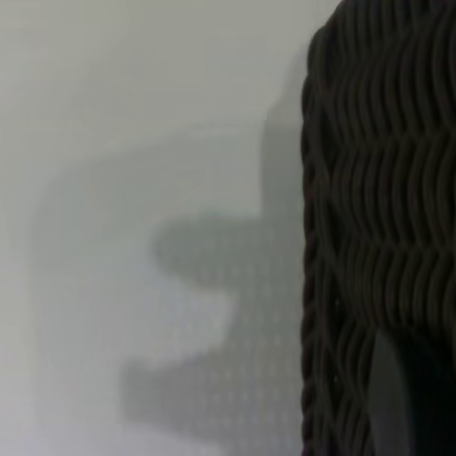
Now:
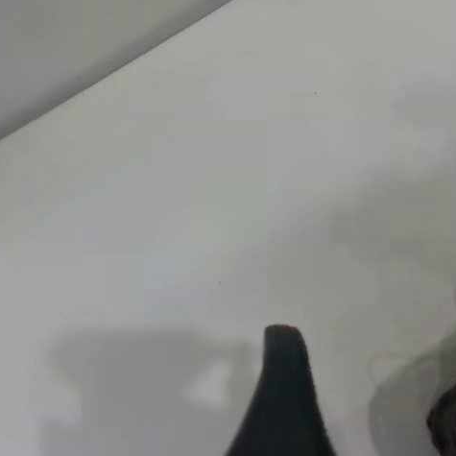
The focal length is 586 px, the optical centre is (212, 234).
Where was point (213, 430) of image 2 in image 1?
out of view
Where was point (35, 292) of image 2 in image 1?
out of view
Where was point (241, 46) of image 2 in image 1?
out of view
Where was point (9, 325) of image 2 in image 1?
out of view
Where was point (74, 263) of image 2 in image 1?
out of view
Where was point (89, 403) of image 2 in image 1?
out of view
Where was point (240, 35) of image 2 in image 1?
out of view
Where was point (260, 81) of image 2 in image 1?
out of view
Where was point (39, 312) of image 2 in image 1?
out of view
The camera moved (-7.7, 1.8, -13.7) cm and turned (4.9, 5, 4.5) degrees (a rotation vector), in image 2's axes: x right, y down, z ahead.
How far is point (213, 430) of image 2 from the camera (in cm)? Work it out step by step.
In image 1: out of view, so can't triangulate
Depth ~ 35.9 cm
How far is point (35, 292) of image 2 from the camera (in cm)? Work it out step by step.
In image 1: out of view, so can't triangulate
Depth ~ 38.0 cm
